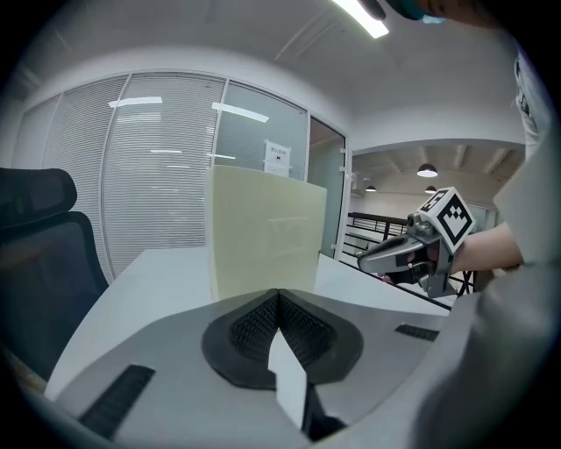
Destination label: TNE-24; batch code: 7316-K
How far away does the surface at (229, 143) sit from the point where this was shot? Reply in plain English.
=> The distance from the camera to the surface at (229, 143) is 110.1 cm.
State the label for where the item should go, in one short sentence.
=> The item should go to TNE-24.
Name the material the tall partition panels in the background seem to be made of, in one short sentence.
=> They seem to be made of glass, set in slim frames.
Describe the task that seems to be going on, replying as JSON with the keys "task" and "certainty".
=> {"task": "handling a pale yellow upright object on a white table with hand-held grippers", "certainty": "medium"}
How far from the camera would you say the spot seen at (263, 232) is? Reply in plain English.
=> The z-distance from the camera to the spot seen at (263, 232) is 18.7 cm.
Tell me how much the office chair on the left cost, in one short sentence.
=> I can't tell what the chair cost from a photo.
